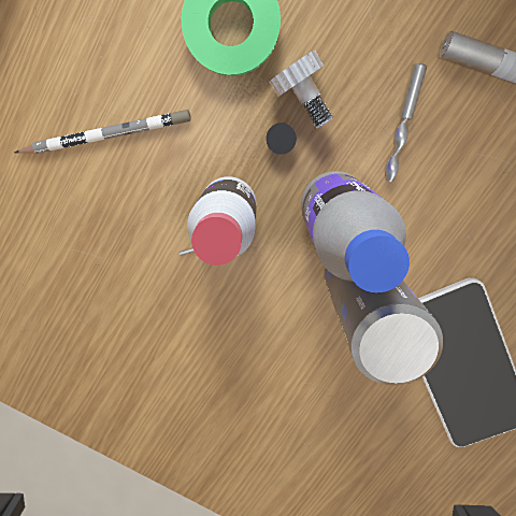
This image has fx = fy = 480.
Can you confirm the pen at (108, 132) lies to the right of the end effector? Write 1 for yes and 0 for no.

0

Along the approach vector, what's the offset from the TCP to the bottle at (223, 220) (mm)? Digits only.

183

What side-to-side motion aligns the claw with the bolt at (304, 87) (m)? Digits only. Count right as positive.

0.044

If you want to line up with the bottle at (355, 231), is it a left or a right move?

right

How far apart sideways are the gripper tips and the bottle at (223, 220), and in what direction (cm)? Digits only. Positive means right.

-1.1

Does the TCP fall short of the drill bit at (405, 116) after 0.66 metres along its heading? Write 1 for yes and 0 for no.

0

